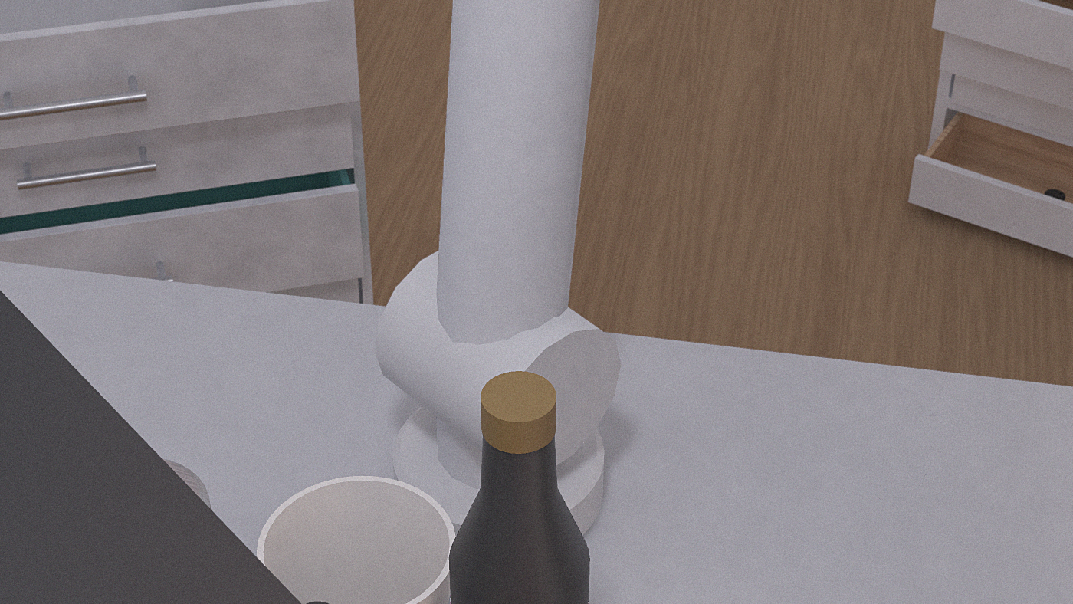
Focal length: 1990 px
The distance from the camera to pixel (x=627, y=1) is 3.05 metres.
Looking through the camera, pixel (x=526, y=336) is about 0.96 metres away.
When pixel (x=918, y=249) and pixel (x=566, y=498) are compared by distance to the camera, the closer is pixel (x=566, y=498).
Of pixel (x=588, y=571) and pixel (x=750, y=175), the shallower in depth is pixel (x=588, y=571).
From the viewpoint of this photo, pixel (x=227, y=31) is 1.81 metres away.
The straight-line distance between pixel (x=227, y=31) and pixel (x=566, y=498) is 0.91 metres.
